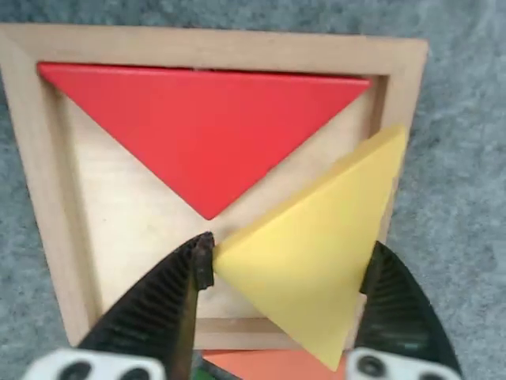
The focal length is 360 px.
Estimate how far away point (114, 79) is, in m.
0.10
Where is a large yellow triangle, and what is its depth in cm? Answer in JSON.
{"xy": [308, 261], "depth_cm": 10.9}
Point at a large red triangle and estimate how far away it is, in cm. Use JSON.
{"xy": [205, 127], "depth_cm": 10.9}
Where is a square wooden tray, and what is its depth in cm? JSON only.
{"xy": [39, 198], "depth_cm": 11.8}
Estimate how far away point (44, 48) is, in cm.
9.9
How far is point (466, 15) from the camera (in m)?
0.11
